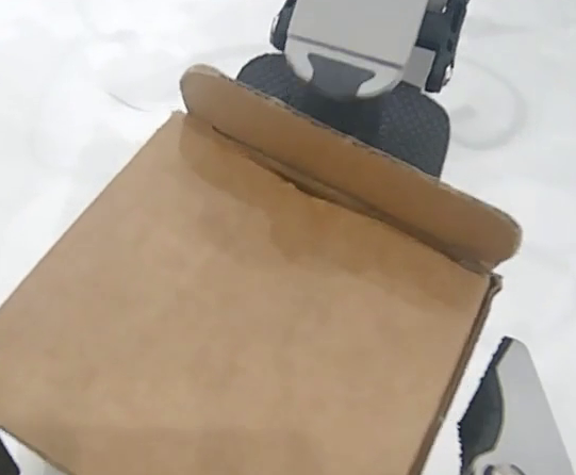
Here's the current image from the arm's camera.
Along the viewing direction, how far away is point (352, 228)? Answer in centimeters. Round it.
approx. 11 centimeters

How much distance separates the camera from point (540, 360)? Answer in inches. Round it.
approx. 8 inches

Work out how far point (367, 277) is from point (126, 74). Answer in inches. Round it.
approx. 8 inches

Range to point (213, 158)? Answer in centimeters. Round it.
approx. 12 centimeters

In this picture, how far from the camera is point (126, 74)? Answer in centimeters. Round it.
approx. 25 centimeters

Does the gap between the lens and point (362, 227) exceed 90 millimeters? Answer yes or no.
yes

